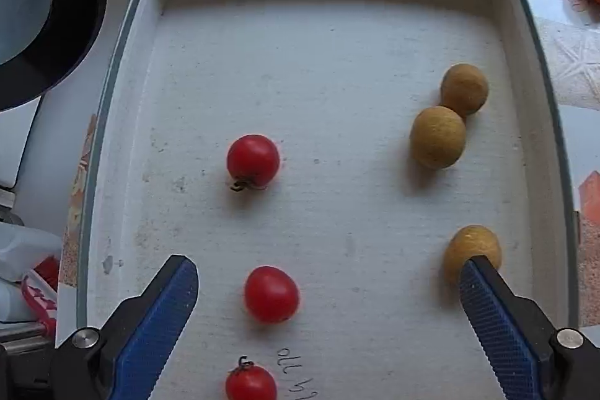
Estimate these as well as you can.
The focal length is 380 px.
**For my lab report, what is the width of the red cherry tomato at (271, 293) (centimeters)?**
Something like 2.2 cm.

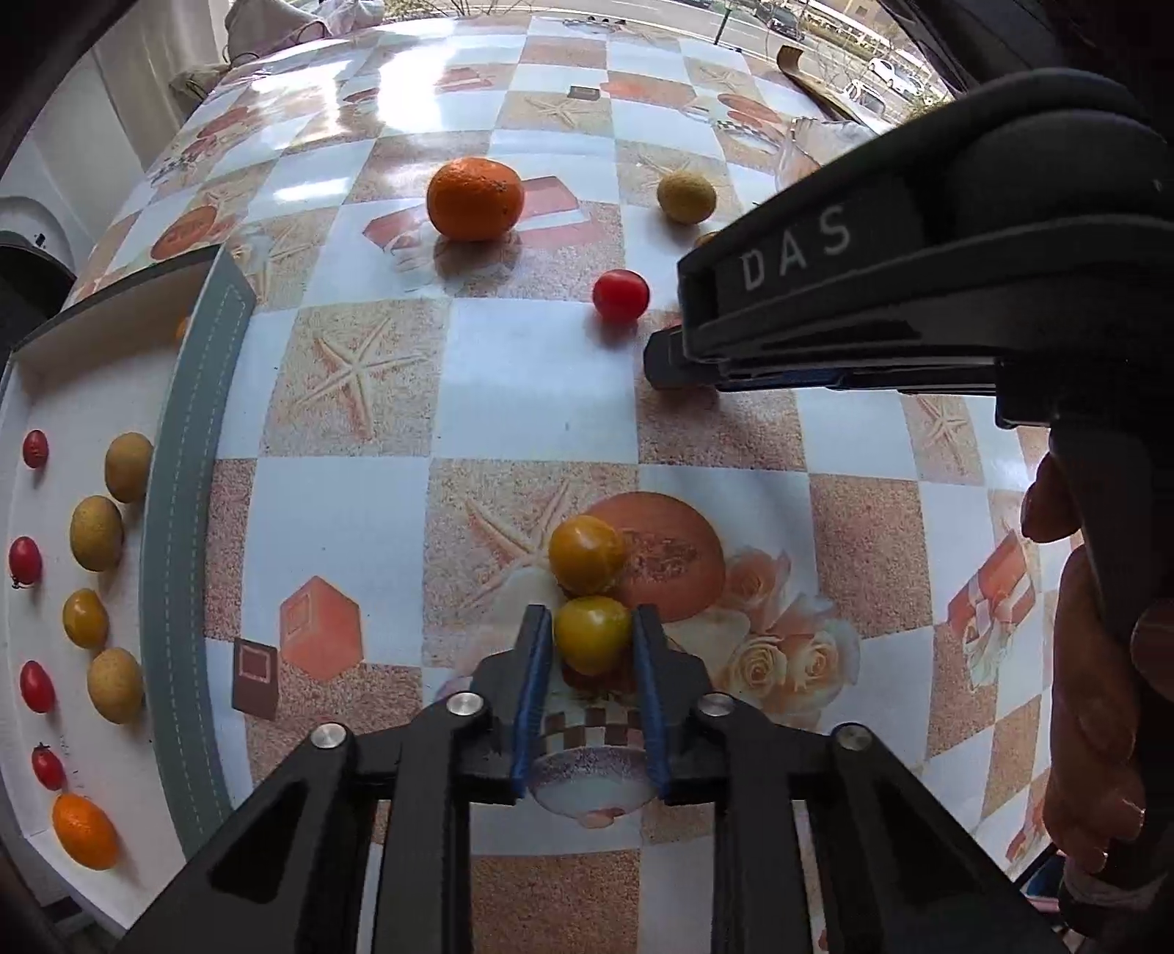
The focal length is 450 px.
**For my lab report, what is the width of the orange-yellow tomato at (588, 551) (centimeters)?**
Something like 2.1 cm.

